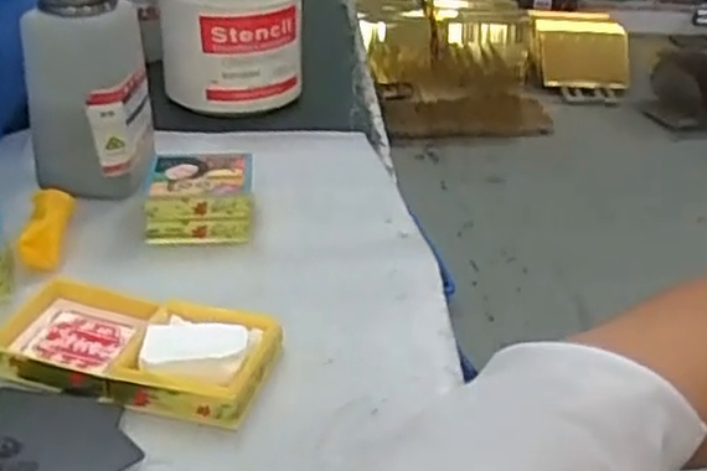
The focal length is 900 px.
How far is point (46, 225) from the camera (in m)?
0.442
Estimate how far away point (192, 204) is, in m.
0.472
